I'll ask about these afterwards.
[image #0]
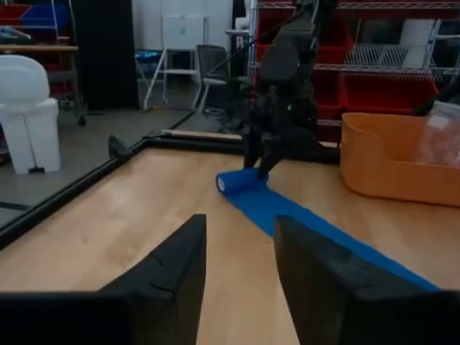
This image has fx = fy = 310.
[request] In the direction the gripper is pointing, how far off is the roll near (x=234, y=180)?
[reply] Looks like 42.0 centimetres.
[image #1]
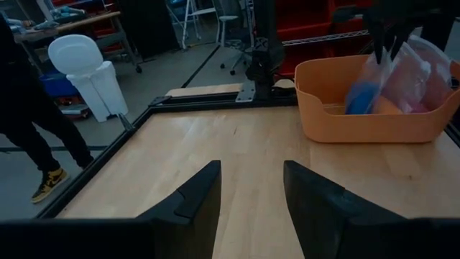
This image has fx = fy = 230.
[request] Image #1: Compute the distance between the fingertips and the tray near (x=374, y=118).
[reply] 37.8 centimetres from the fingertips.
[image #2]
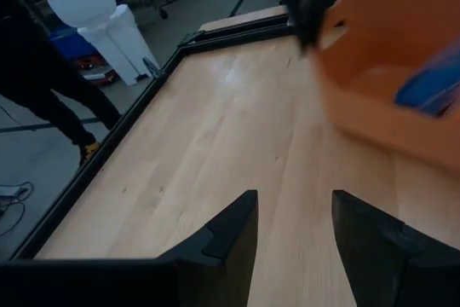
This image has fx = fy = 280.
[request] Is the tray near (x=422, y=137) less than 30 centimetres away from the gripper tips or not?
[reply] yes
